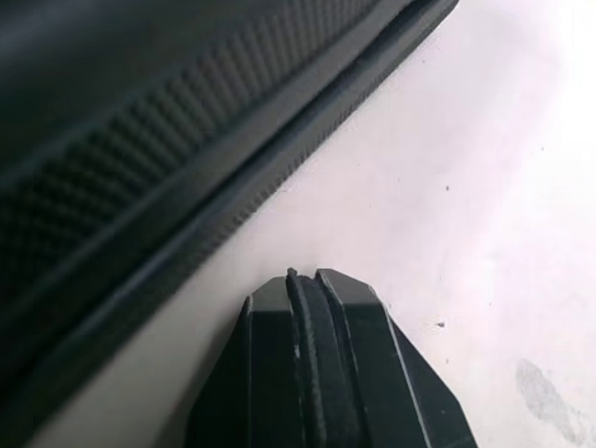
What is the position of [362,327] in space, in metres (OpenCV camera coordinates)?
(0.009, 0.014, 0.069)

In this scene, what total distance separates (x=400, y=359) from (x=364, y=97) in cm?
6.9

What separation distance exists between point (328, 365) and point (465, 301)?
49 mm

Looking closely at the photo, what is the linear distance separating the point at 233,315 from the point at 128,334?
0.018 metres

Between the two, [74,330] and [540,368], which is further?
[540,368]

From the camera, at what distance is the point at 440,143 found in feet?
0.394

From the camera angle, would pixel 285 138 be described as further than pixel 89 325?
Yes

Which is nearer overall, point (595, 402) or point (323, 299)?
point (323, 299)

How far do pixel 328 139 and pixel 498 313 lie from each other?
5.2 centimetres

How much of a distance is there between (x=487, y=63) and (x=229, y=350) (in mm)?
109

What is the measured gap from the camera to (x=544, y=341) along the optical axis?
0.101 meters

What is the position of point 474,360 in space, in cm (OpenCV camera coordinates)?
(3.4, 2.7, 9.7)

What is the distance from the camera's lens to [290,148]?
0.096 metres

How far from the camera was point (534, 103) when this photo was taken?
13.3 cm

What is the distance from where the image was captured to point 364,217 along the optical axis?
10.6 centimetres

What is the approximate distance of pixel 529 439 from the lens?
0.092 m

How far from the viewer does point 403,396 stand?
0.202 feet

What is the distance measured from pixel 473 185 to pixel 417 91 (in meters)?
0.028

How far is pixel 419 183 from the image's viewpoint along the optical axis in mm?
113

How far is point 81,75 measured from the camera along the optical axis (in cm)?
5.9

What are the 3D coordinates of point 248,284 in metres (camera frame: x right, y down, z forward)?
(-0.009, 0.011, 0.090)
